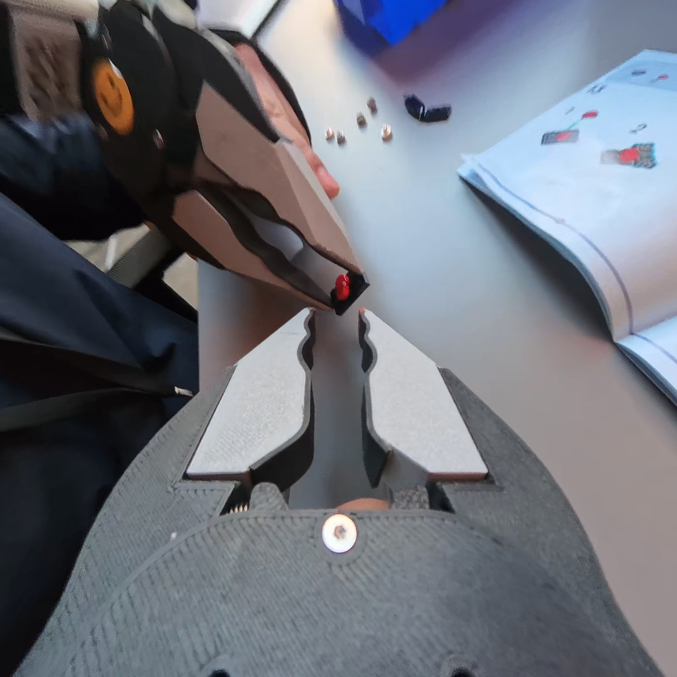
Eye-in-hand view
> The spot at pixel (x=658, y=19) or the open instruction booklet at pixel (x=586, y=190): which one is farther away from the camera? Reply in plain English.
The spot at pixel (x=658, y=19) is farther.
> How far is the black plate at pixel (x=357, y=293) from me, looking through this camera? Reply in plain English.
It's 13.8cm away.
> Is it the spot at pixel (x=60, y=419) or the spot at pixel (x=523, y=387) that's farther from the camera? Reply in plain English.
The spot at pixel (x=60, y=419), it's more distant.
> What's the depth of the spot at pixel (x=502, y=576) in this frame? Reply in plain English.
Approximately 4.5cm.
> What's the camera depth reading for the spot at pixel (x=232, y=324)? Reply in plain English.
It's roughly 22.0cm from the lens.
> Give the 3D distance separating the open instruction booklet at pixel (x=586, y=190) and the black plate at pixel (x=357, y=293). Reply in plain English.
They're about 10.6cm apart.
> Camera-to-spot at pixel (x=418, y=93) range? Reply in plain English.
21.3cm or so.
> Along the viewing direction, how far away is the spot at pixel (x=2, y=231)? Reply in plain English.
Looks like 20.1cm.
